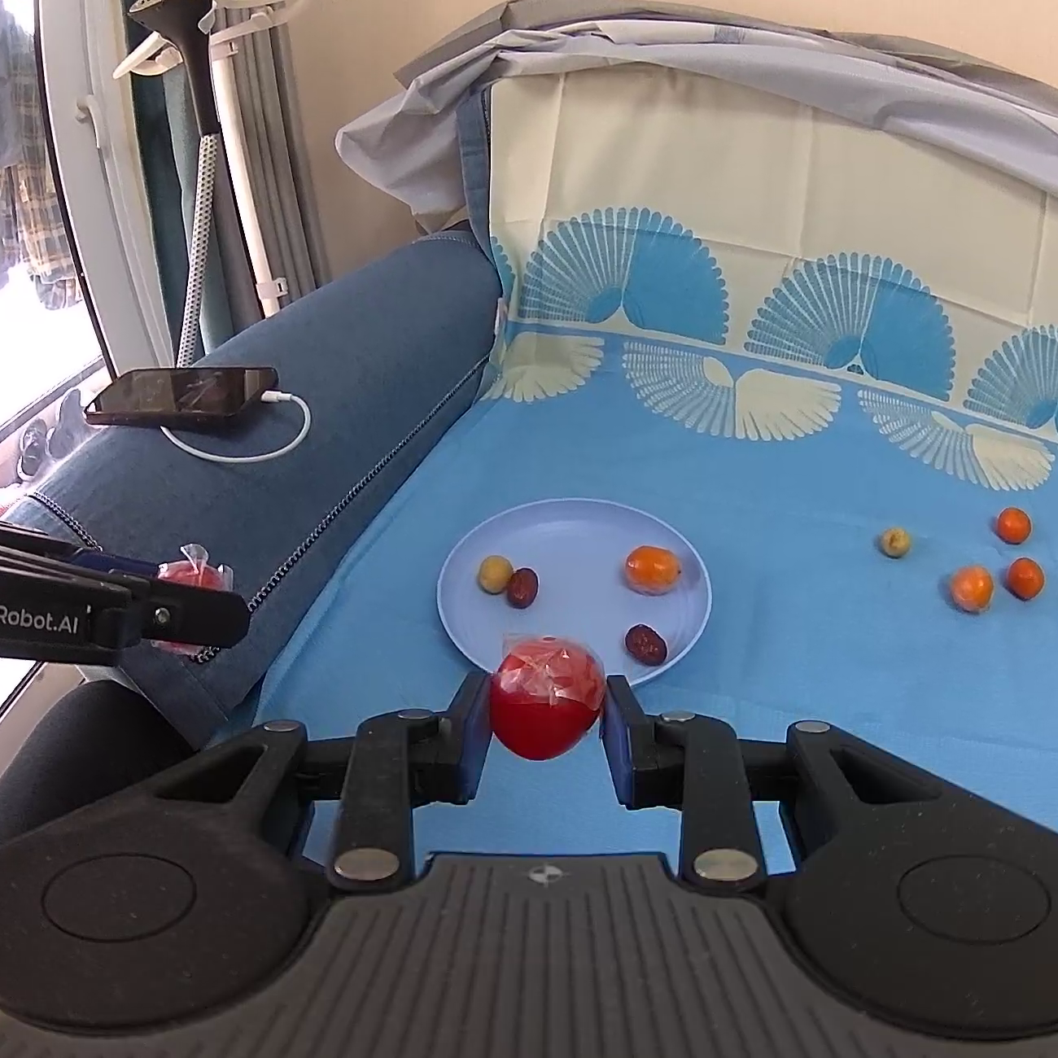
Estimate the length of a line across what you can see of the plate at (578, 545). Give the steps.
Real span ≈ 20.1 cm
Opposite edges: (440, 575), (710, 601)
Span in the image = √((710 - 440)² + (601 - 575)²) = 271 px
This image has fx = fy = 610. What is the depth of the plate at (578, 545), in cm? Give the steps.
Depth = focal length × real span / span in the image = 610 × 20.1 / 271 = 45.2 cm
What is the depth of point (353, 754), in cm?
8.3
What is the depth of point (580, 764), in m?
0.354
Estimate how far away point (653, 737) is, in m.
0.103
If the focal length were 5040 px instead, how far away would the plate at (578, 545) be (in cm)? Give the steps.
Depth = focal length × real span / span in the image = 5040 × 20.1 / 271 = 373.8 cm
